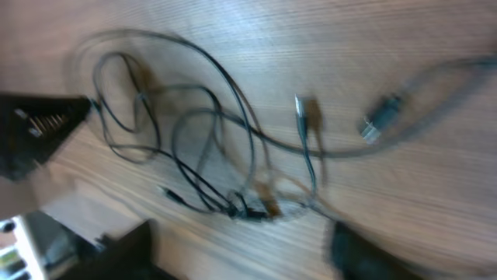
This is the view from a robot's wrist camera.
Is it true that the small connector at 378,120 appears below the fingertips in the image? no
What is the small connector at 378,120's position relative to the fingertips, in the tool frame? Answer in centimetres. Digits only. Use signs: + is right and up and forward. 8.9, 1.2, 8.9
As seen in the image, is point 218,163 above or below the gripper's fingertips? above
